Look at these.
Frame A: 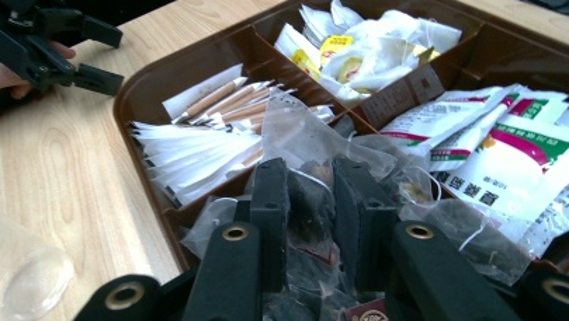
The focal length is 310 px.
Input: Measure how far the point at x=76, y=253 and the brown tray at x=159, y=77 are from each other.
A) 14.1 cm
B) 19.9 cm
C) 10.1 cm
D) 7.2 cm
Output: A
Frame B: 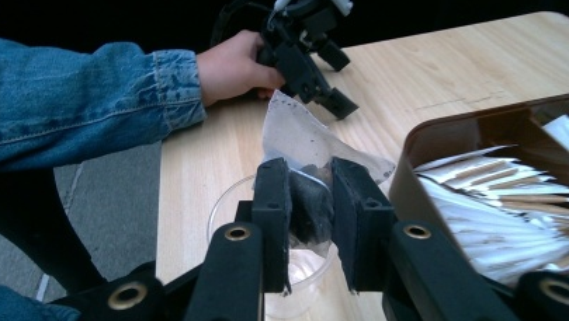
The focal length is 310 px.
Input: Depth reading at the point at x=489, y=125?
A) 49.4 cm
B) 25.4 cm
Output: B
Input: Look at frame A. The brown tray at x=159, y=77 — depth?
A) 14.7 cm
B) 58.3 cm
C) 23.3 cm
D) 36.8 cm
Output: C
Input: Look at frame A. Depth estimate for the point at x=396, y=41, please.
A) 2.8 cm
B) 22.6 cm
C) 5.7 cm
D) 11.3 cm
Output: B
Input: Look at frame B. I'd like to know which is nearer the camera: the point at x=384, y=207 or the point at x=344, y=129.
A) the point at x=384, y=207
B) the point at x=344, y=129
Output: A
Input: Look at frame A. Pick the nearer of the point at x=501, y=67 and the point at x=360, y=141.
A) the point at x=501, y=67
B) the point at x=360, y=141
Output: B
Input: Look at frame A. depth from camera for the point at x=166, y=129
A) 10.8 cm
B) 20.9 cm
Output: B
